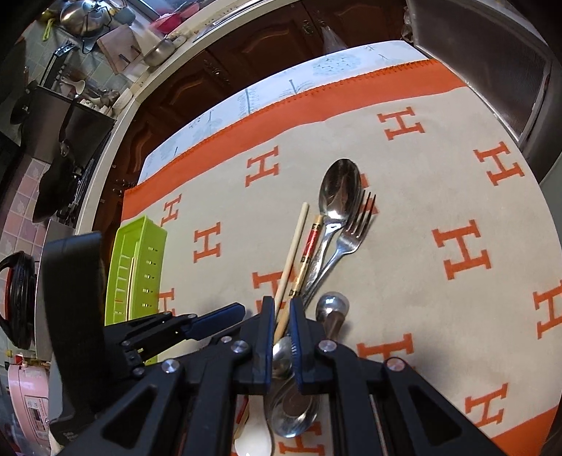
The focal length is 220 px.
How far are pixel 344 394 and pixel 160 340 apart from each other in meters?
0.14

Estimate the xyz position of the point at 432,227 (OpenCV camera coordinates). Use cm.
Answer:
(12.7, -0.3, 15.7)

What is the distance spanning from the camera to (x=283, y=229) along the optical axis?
220 mm

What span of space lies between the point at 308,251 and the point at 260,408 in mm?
160

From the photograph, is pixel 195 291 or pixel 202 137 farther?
pixel 202 137

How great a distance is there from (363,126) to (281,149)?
0.334 ft

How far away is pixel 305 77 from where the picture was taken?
1.032 feet

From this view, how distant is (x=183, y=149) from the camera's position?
40.1cm

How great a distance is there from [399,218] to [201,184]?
26.4cm

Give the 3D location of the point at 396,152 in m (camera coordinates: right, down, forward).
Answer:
(0.115, -0.078, 0.195)

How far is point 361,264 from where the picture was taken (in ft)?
0.57

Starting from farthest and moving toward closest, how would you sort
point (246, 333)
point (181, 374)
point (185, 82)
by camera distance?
point (185, 82)
point (246, 333)
point (181, 374)

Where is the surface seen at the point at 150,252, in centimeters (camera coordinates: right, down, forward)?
(-18.5, 3.2, 27.9)

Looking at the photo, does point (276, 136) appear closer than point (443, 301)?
No

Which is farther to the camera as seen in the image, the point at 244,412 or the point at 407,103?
the point at 407,103

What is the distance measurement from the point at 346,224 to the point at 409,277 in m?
0.07

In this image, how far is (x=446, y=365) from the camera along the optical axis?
111 mm

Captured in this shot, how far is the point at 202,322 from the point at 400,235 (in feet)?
0.58

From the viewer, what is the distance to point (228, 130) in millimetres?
333

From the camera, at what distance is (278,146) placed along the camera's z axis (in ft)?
0.88

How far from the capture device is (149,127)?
0.71 meters

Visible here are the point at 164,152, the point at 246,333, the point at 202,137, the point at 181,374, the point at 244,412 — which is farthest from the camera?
the point at 164,152

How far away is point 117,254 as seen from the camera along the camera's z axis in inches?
12.41
